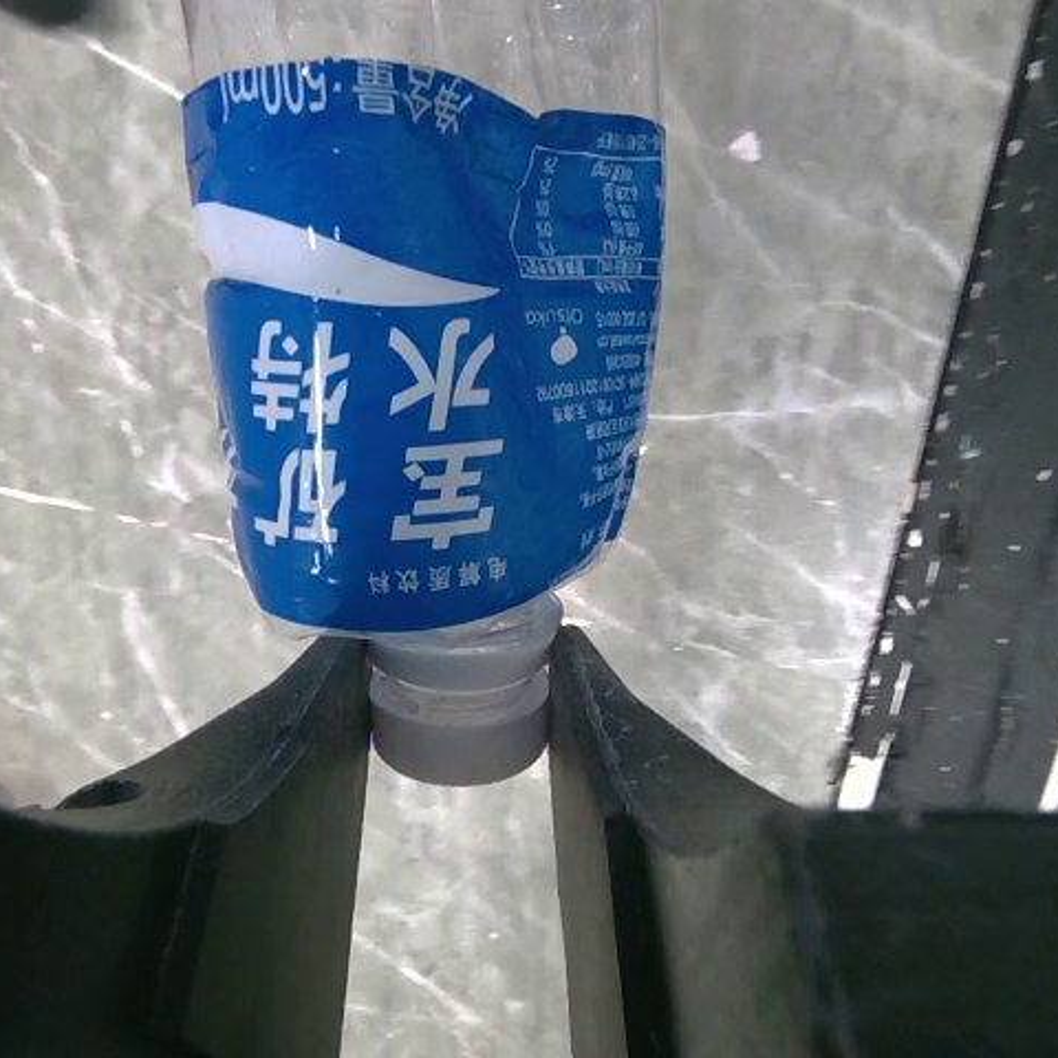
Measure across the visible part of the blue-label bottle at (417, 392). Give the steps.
Physical size ≈ 5.7 cm
Edge pixels: (217, 392), (649, 392)
Size in pixels = 649 - 217 = 432 px
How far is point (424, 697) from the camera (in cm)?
12.3
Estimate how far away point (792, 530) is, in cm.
29.8
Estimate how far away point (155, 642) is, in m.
0.394
